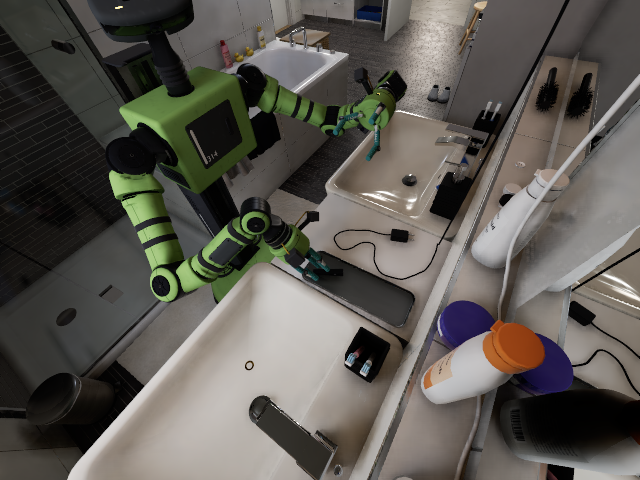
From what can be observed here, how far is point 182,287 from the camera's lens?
61.2 cm

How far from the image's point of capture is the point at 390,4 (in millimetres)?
3432

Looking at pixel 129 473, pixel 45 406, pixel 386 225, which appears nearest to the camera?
pixel 129 473

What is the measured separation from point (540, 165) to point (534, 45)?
645mm

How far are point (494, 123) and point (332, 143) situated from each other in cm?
165.5

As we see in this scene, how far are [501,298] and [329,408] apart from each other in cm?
39.9

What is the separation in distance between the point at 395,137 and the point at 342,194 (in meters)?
0.497

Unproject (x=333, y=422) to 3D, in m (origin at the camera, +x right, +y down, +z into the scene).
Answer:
(0.028, 0.374, 0.542)

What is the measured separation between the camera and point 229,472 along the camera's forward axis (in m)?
0.581

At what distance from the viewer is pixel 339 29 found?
13.646ft

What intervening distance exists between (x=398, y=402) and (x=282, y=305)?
1.448 ft

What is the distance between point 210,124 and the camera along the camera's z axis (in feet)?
2.325

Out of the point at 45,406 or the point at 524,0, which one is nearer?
the point at 524,0

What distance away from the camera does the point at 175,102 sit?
0.649m

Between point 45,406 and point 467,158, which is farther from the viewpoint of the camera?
point 45,406

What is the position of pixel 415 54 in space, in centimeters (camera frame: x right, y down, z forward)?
(124.6, -242.1, 345.2)

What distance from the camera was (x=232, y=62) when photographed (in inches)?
84.71

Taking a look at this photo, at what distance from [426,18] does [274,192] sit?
4316mm

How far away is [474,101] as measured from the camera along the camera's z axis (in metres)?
1.134

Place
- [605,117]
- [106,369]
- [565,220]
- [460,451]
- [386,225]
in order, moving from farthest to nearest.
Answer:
1. [106,369]
2. [386,225]
3. [565,220]
4. [460,451]
5. [605,117]

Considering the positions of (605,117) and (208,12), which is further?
(208,12)

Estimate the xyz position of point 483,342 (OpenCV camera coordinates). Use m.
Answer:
(0.139, 0.087, 0.225)

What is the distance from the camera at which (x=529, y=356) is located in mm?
196
